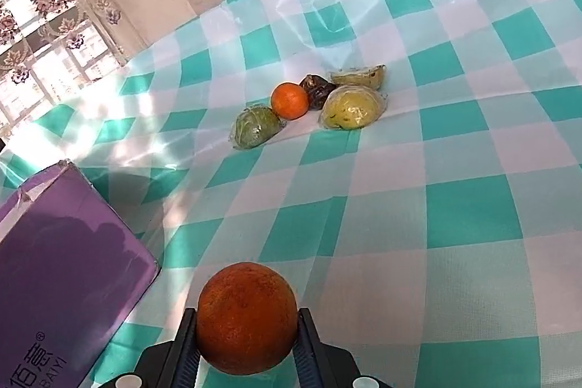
Q1. Tell me the width of the orange seen at column 288, row 99 in the real world.
1. 372 millimetres
2. 89 millimetres
3. 181 millimetres
4. 43 millimetres
A1. 4

Q2. Tell me the distance between the orange seen at column 288, row 99 and the cut yellow-green fruit seen at column 366, row 76.
1. 45 millimetres
2. 65 millimetres
3. 135 millimetres
4. 94 millimetres
A2. 4

